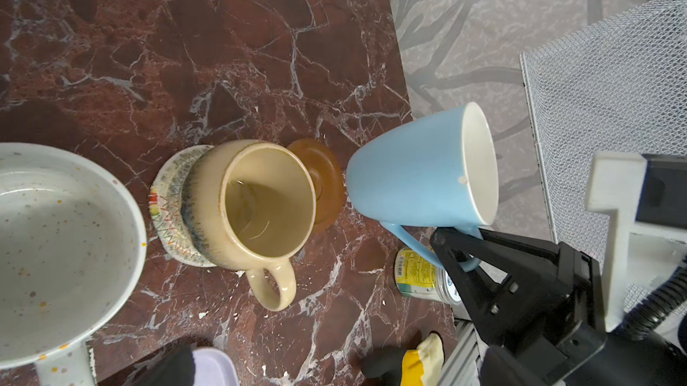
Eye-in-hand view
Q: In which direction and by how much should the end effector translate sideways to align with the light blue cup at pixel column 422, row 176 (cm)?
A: right by 6.1 cm
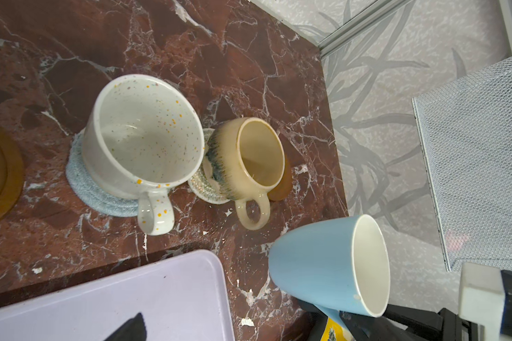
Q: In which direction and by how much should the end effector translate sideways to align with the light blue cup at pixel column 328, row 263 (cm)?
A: right by 6.4 cm
